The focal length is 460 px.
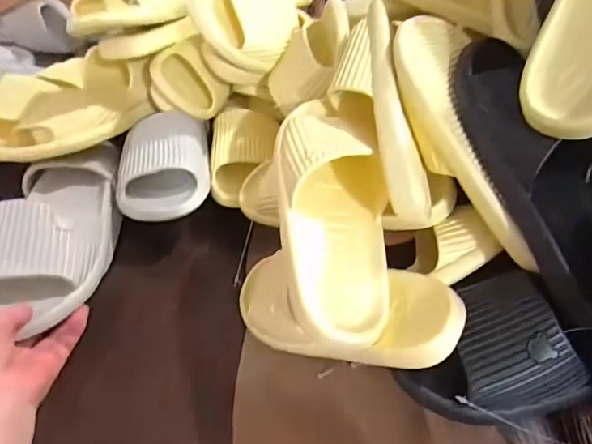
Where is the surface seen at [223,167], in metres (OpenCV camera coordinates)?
(-0.093, -0.070, 0.602)

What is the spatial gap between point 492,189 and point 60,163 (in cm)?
51.8

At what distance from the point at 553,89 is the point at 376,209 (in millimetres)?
180

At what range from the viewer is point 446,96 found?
15.80 inches

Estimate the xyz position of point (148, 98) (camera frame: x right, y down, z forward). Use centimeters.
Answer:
(-19.7, -16.6, 63.7)

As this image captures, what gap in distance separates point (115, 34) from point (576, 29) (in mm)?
496

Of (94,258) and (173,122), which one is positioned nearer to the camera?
(94,258)

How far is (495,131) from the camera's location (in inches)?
14.53

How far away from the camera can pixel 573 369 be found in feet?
1.166

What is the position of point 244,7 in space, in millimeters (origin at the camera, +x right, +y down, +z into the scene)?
(-60, -251, 546)

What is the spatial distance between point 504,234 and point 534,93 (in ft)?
0.383

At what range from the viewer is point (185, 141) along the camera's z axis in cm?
59.6

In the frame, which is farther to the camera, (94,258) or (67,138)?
(67,138)

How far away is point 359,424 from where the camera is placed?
16.53 inches

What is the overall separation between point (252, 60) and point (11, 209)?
12.10 inches

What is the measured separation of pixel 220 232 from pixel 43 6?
569mm

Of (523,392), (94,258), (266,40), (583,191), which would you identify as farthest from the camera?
(266,40)

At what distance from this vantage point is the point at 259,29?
0.549 m

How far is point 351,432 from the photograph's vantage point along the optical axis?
0.416 m

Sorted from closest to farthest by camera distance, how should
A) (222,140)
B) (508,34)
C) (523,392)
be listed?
(523,392)
(508,34)
(222,140)

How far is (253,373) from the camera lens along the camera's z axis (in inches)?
18.10

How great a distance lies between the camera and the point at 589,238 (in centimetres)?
39.4

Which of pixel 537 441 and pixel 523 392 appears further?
pixel 537 441
